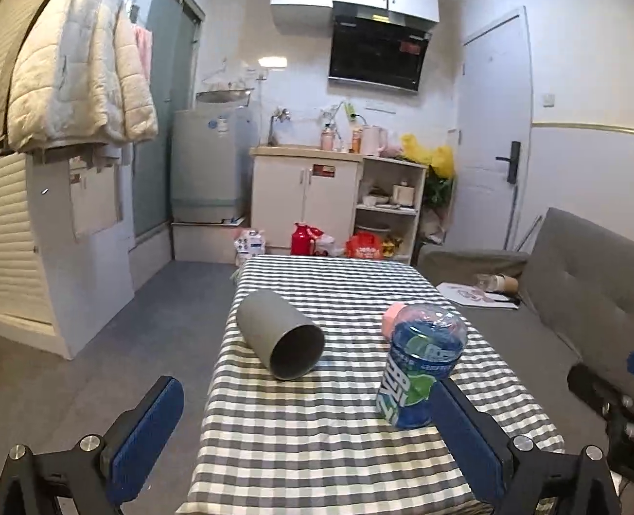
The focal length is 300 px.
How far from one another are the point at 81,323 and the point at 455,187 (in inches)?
100.77

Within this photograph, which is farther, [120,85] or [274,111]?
[274,111]

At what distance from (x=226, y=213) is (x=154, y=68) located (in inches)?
44.43

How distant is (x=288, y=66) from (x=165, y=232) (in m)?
1.605

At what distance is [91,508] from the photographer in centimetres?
3.2

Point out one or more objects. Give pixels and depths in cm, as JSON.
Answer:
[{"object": "grey cup", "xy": [279, 333], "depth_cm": 28.9}]

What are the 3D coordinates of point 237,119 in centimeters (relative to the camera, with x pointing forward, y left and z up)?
(178.6, 50.5, 92.2)

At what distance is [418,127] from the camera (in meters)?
2.233

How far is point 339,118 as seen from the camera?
221.6 cm

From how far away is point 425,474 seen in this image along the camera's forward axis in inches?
7.79

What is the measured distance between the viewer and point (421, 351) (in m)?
0.229

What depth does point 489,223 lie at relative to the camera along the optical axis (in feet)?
5.475

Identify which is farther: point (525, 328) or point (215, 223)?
point (215, 223)

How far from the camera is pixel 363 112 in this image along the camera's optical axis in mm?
2208

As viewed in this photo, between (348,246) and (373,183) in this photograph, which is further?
(373,183)

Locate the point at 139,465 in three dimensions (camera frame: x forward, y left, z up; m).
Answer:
(0.059, 0.051, -0.058)

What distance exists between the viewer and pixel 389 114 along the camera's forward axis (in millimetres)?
2210
